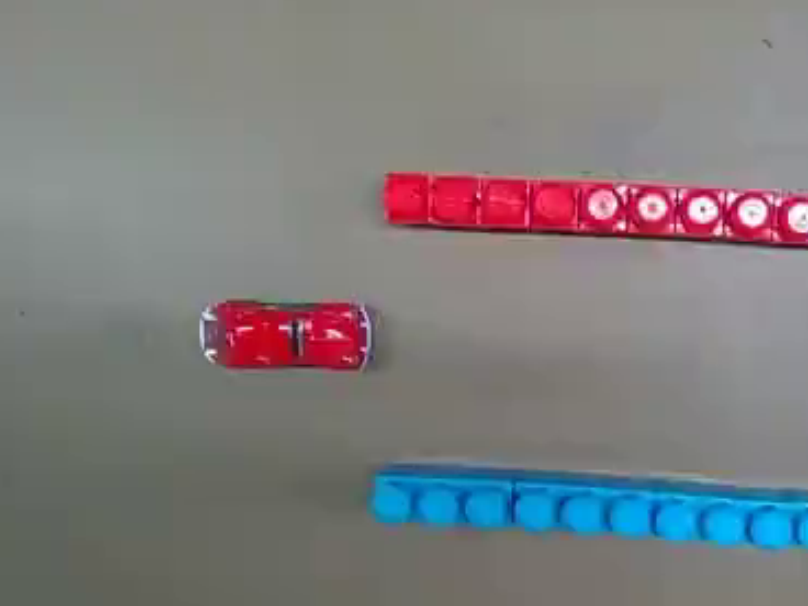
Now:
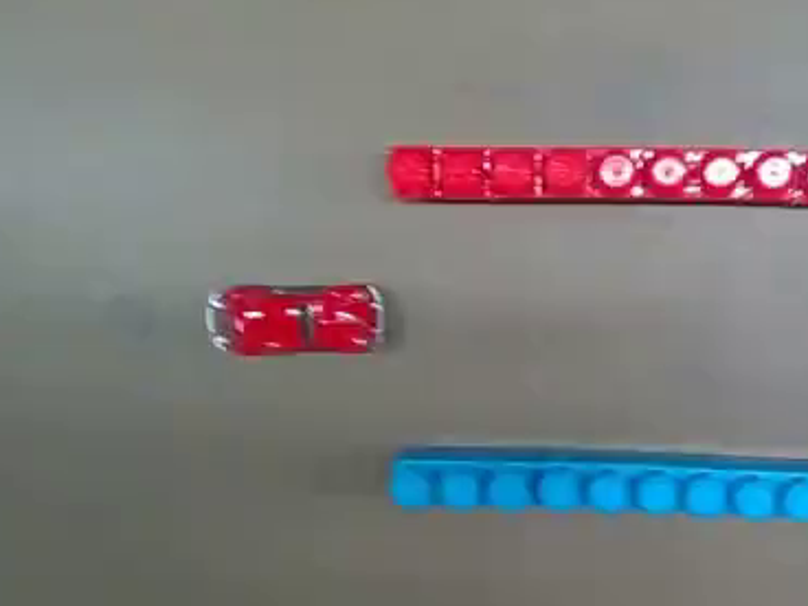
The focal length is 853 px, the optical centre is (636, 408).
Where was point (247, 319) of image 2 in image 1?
[238, 333]
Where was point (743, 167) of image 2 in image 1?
[724, 207]
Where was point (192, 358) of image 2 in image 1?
[181, 370]
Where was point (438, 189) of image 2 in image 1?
[430, 216]
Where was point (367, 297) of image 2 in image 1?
[358, 316]
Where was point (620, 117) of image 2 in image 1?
[608, 152]
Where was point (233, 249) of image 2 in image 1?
[228, 265]
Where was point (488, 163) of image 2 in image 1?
[480, 193]
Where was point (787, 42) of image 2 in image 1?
[769, 92]
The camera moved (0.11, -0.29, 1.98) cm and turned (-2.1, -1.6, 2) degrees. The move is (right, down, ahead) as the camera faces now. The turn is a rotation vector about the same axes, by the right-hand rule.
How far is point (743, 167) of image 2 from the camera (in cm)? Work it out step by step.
In image 1: (724, 207)
Lens distortion: small
Without the rotation = (724, 207) rotated by (2.1, 1.6, -2) degrees = (741, 170)
Shift in y = 170 - 167 = 3 px, too small to triangulate
Depth by eye ≈ 50.7 cm
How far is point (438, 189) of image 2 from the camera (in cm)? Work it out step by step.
In image 1: (430, 216)
Lens distortion: small
Without the rotation = (430, 216) rotated by (2.1, 1.6, -2) degrees = (446, 191)
Shift in x = 446 - 438 = 8 px, too small to triangulate
Depth by eye ≈ 51.9 cm
